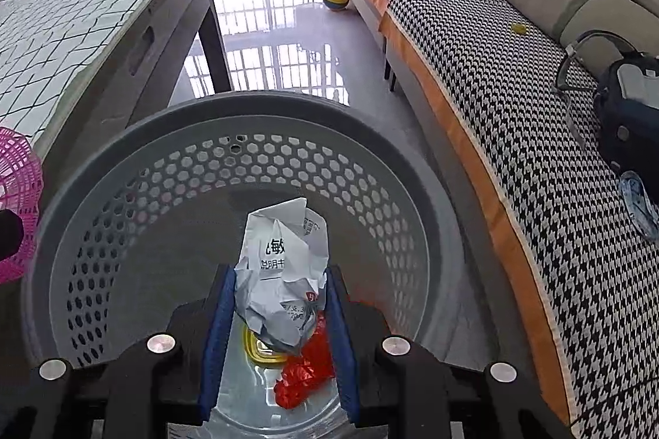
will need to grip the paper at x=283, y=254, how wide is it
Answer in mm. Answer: The paper at x=283, y=254: about 31 mm.
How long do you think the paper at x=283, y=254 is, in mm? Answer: 53 mm, roughly.
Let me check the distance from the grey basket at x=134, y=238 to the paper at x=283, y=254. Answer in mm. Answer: I'd say 219 mm.
